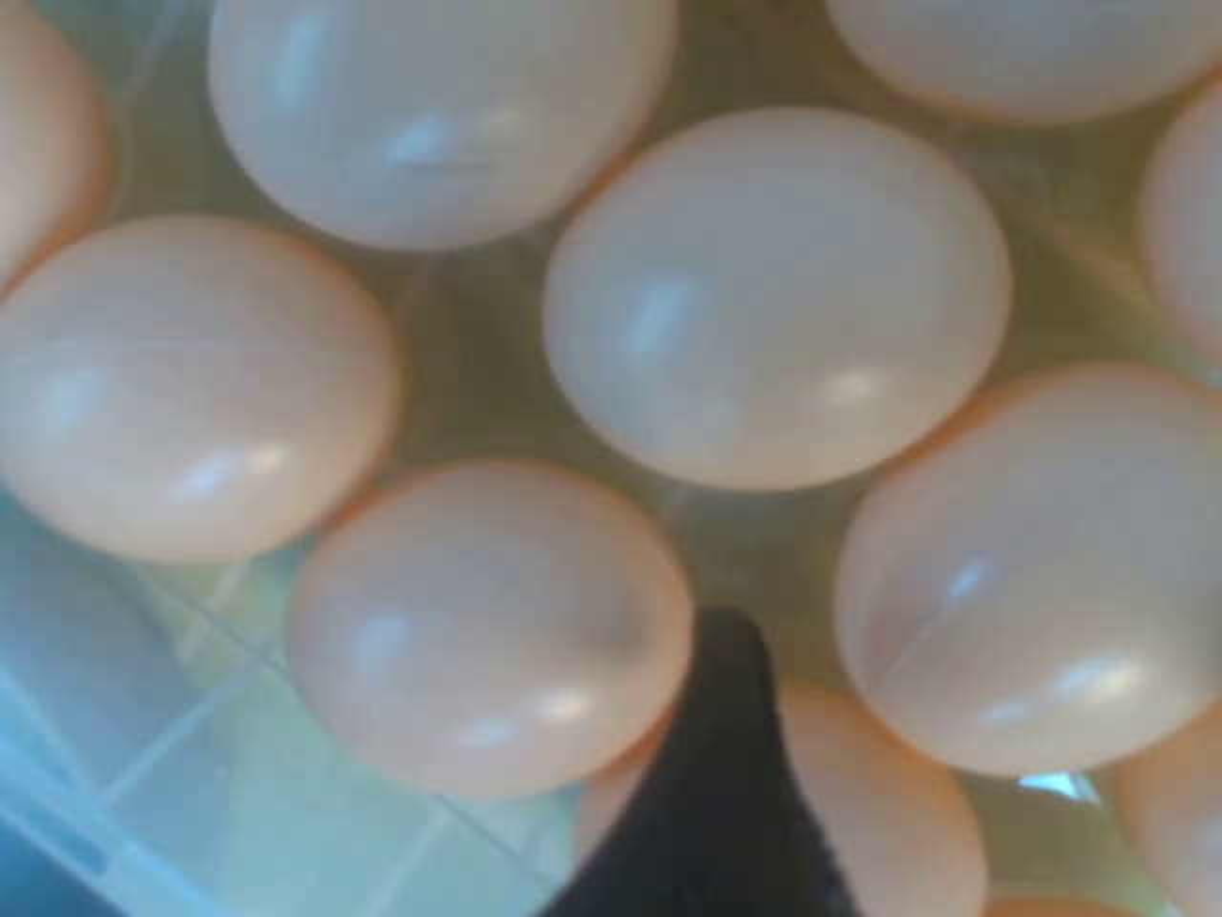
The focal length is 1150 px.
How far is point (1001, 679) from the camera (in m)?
0.122
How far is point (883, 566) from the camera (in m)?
0.130
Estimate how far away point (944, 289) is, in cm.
11.7
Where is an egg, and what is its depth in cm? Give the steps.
Location: (201, 386)
Edge pixels: (201, 216), (201, 562)
Apparent span = 562 - 216 = 346 px
Physical span ≈ 4.0 cm
Depth = focal length * physical span / apparent span = 1150 * 4.0 / 346 = 13.3 cm
